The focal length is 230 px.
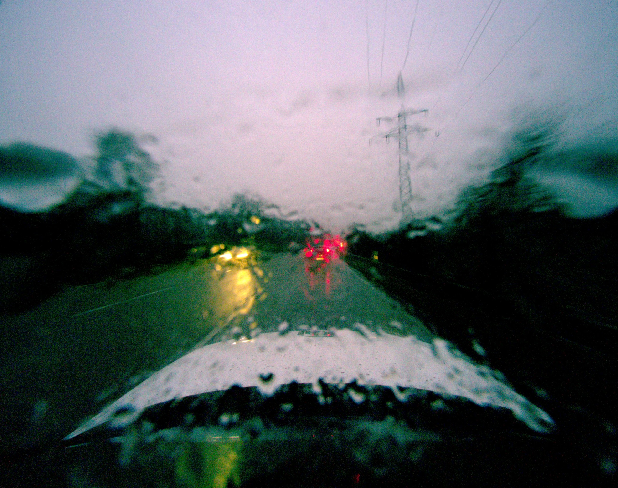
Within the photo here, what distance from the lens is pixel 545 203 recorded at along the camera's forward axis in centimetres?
736

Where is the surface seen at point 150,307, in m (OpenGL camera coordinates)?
(-4.05, -1.60, -5.74)

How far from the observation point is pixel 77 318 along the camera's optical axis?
197 inches

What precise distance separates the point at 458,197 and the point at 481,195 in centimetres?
170

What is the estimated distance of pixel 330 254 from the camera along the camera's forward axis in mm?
15523

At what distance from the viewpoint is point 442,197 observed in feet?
38.7

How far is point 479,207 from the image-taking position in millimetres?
9163

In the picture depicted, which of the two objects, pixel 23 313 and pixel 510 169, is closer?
pixel 23 313

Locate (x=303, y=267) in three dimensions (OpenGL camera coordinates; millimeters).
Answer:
(-647, -1641, -15363)

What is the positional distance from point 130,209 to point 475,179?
21.2 m

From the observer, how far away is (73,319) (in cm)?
496

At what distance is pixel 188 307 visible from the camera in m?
5.75

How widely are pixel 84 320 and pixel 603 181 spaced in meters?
12.7

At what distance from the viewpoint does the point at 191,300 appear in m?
6.43

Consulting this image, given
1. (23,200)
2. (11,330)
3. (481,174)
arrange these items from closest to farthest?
1. (11,330)
2. (481,174)
3. (23,200)

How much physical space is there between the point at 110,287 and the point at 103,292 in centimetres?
127

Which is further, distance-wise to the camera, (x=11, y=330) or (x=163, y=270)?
(x=163, y=270)

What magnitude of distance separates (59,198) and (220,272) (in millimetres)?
20523

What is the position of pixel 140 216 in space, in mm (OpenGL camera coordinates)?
(-12660, 1857, -16907)

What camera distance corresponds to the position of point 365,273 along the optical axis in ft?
38.2

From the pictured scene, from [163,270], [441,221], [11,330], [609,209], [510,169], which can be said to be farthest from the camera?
[163,270]

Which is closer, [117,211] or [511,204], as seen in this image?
[511,204]

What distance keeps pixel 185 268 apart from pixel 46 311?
10.7 metres
